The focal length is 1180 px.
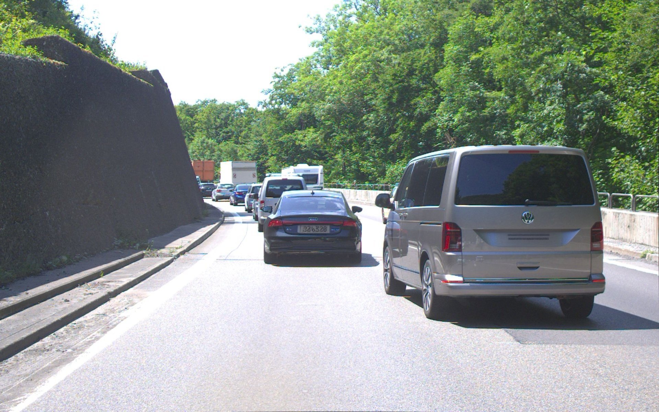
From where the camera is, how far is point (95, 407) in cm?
796

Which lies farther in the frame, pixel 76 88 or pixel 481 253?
pixel 76 88

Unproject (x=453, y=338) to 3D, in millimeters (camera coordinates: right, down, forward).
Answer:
(1239, 1337, 11573)

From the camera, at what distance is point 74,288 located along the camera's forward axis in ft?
50.9

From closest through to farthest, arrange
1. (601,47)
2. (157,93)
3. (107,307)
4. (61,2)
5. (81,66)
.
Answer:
1. (107,307)
2. (81,66)
3. (157,93)
4. (61,2)
5. (601,47)

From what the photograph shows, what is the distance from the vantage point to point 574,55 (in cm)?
4595

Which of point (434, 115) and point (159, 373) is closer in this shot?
point (159, 373)

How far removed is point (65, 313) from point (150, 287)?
14.5 ft

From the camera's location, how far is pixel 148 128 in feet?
110

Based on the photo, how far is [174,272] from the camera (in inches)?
796

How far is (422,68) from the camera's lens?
254 feet

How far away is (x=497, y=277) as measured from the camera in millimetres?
11940

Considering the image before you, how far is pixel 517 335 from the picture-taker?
39.2 ft

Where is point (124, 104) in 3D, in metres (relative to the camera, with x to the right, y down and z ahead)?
(-5.16, -2.46, 29.91)

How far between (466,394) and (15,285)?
775 cm

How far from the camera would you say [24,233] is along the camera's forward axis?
16.3m

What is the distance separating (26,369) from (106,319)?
135 inches

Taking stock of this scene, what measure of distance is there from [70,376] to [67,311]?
396cm

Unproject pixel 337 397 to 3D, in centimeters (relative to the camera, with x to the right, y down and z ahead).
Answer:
(7, 138, 840)

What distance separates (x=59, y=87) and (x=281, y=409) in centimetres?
1507

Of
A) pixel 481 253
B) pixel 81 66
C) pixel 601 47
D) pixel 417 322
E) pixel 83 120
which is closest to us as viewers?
pixel 481 253

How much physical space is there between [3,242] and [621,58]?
3485 cm

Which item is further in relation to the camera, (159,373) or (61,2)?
(61,2)
